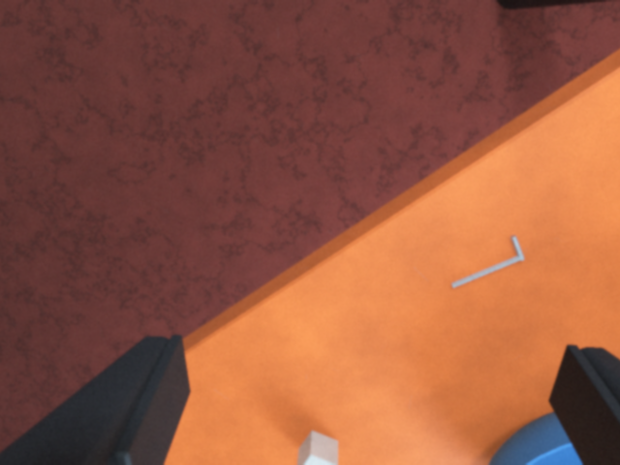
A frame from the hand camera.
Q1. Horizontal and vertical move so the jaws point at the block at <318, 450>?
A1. left by 1.9 cm / down by 26.6 cm

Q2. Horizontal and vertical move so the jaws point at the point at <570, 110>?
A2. right by 13.9 cm / up by 1.0 cm

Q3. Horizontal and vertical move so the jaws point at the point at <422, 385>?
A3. right by 6.7 cm / down by 21.2 cm

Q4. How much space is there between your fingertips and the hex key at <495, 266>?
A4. 25.3 cm

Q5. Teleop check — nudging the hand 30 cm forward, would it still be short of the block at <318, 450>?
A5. no

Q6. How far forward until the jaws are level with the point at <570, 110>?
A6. 21.4 cm

